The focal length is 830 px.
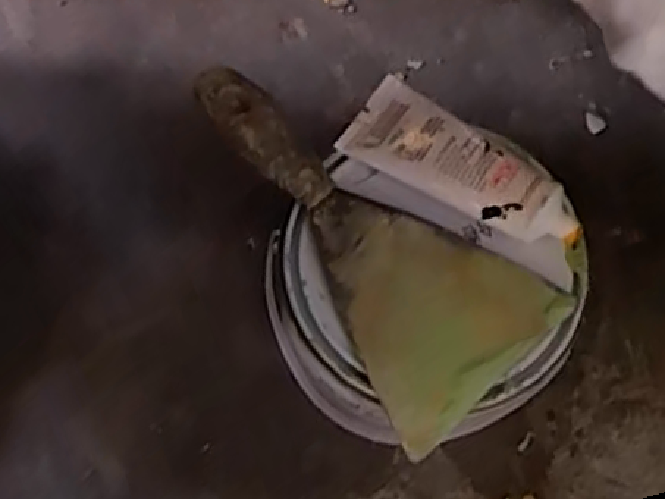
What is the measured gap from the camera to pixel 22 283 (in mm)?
587

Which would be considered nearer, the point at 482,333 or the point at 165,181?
the point at 482,333

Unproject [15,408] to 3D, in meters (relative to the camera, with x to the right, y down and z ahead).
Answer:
(-0.218, 0.110, 0.568)

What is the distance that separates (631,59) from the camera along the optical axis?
0.287m

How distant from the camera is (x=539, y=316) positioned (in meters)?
0.416

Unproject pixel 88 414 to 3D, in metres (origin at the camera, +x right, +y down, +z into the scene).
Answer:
(-0.166, 0.112, 0.564)

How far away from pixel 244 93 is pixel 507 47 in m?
0.280

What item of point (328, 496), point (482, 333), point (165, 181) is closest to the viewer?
point (482, 333)

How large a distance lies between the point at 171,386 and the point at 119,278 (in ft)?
0.283

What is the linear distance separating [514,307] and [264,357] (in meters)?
0.207

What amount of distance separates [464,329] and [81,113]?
35.3 cm

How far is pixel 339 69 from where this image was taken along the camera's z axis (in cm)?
61.2

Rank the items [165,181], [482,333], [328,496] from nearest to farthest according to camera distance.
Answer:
[482,333] < [328,496] < [165,181]

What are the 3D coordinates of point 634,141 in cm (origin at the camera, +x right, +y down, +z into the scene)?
(22.0, -7.8, 61.0)

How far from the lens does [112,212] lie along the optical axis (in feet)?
1.971

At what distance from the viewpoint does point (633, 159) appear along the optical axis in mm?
608

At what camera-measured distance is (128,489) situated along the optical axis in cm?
55.3

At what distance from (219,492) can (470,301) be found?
0.770 feet

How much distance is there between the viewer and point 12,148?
60.7 centimetres

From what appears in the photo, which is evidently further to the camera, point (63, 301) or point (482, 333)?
point (63, 301)

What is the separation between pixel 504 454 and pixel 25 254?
1.180 feet

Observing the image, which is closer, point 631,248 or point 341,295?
point 341,295

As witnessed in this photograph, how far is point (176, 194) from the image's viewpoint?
0.595m
